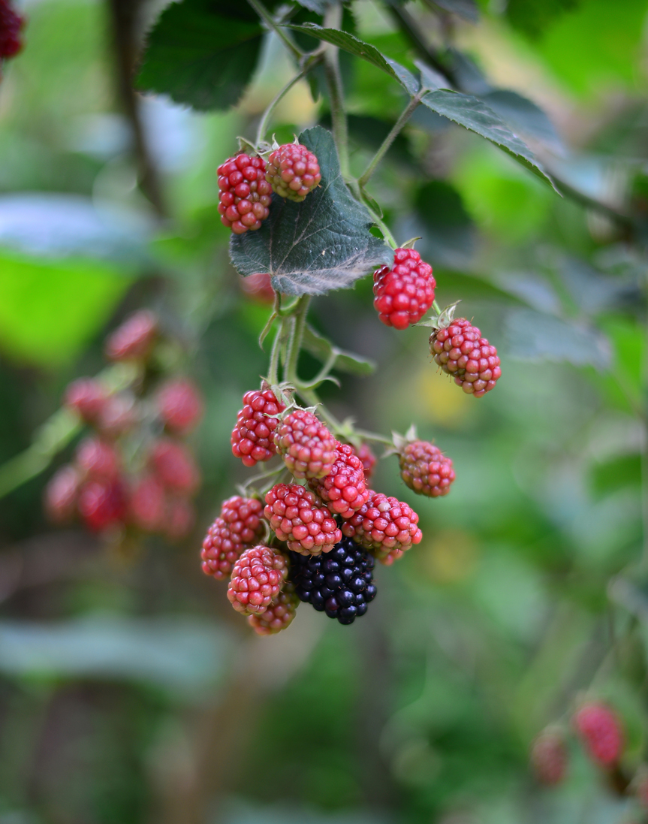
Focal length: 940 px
10cm wide hole, the cluster of red berries at (313,515) pass or not
True or false?
=> true
Please work out how wide the berry stem at (389,141) is. Answer in a sentence.
=> It's about 0.2cm across.
Edge to edge, how wide is the ripe black blackberry at (335,580)? Answer in a sentence.
=> It measures about 2.0cm.
If you measured the berry stem at (389,141) with a tape, what would you get along its longest side? Answer in a sentence.
=> It measures roughly 2.4cm.
